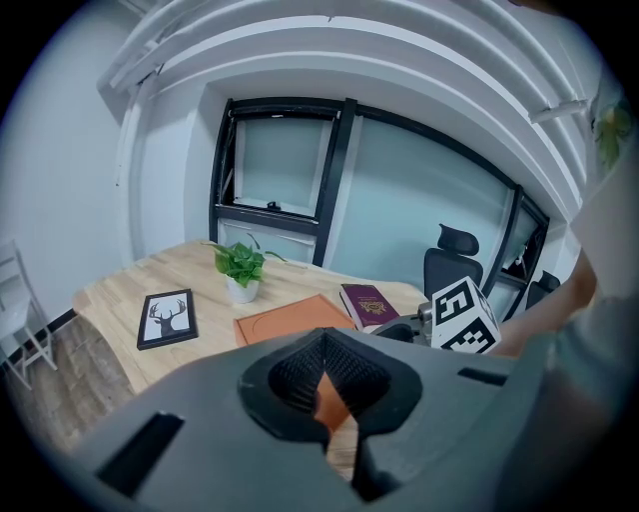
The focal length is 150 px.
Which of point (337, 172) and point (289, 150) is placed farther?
point (289, 150)

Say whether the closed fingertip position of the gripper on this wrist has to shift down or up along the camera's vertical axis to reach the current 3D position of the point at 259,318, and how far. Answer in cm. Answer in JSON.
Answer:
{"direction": "down", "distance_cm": 8.7}

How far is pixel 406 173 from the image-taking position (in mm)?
909

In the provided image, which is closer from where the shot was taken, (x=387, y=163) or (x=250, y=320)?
(x=250, y=320)

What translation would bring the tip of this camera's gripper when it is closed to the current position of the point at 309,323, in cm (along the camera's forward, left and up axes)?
(22.0, 3.5, -10.4)

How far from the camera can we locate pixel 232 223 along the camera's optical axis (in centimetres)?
114.6

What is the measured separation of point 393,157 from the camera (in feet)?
2.90

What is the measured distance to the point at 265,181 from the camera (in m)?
1.13

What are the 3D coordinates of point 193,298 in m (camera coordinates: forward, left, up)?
(0.385, 0.404, -0.137)

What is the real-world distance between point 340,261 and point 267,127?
1.22 meters

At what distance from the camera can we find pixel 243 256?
425 millimetres

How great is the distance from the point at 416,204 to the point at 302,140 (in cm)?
97.3

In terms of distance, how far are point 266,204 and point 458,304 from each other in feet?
4.35

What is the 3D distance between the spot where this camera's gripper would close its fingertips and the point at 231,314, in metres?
0.40

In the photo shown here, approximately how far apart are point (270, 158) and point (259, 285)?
1031mm

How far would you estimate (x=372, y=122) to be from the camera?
2.682ft

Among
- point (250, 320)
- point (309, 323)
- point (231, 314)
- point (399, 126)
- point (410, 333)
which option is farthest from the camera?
point (399, 126)

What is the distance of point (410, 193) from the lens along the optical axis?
951mm

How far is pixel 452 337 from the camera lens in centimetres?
11.2

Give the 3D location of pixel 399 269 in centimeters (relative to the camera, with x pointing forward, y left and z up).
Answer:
(114.4, -64.4, -11.5)

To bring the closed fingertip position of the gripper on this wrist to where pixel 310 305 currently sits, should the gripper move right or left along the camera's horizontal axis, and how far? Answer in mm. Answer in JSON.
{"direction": "left", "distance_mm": 37}

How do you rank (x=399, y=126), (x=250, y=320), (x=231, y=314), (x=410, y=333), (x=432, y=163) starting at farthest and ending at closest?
(x=432, y=163) > (x=399, y=126) > (x=231, y=314) > (x=250, y=320) > (x=410, y=333)

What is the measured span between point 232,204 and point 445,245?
1630 mm

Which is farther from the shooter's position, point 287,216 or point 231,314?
point 287,216

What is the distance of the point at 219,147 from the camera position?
34.30 inches

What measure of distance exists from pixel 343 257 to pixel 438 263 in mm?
654

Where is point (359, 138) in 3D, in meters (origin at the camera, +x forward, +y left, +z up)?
(0.868, -0.269, 0.803)
